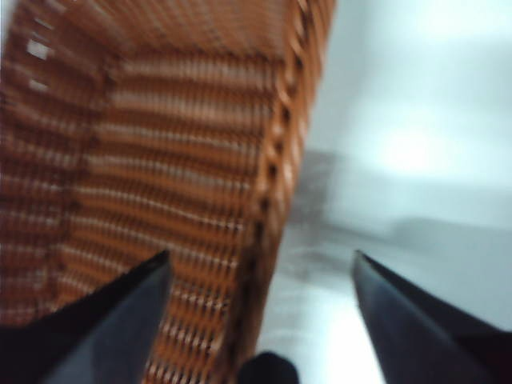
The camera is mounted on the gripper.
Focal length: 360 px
Q1. Estimate the left/right move needed to align the gripper with the basket seen at (155,114). In centimeters, please. A rough figure will do. Tell me briefly.
A1. Close to 7 centimetres to the left.

Q2. What's the z-distance of the basket seen at (155,114) from the camera? In centimeters, please. A rough figure will do. Tell me briefly.
A2. Estimated at 22 centimetres.

